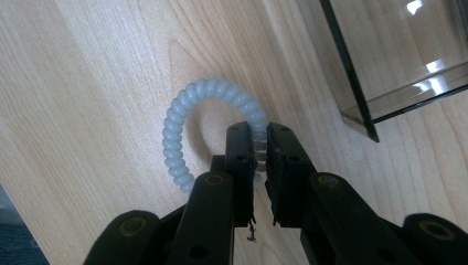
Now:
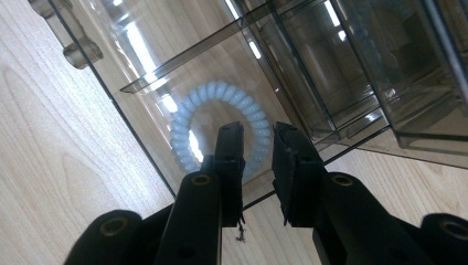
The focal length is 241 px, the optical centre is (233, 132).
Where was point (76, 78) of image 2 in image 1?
out of view
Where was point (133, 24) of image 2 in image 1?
out of view
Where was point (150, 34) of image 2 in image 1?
out of view
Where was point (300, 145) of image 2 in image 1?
on the gripper
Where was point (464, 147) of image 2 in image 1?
out of view
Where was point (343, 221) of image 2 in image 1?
on the gripper
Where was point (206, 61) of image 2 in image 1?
out of view
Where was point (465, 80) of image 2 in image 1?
out of view
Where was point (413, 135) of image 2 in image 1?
out of view
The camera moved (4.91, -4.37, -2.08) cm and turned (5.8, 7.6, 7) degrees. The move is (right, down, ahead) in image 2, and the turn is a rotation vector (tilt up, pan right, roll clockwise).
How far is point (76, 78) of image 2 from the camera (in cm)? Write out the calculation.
In image 1: out of view, so can't triangulate
Estimated depth: about 14.3 cm
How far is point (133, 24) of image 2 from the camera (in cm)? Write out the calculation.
In image 1: out of view, so can't triangulate
Estimated depth: about 14.6 cm
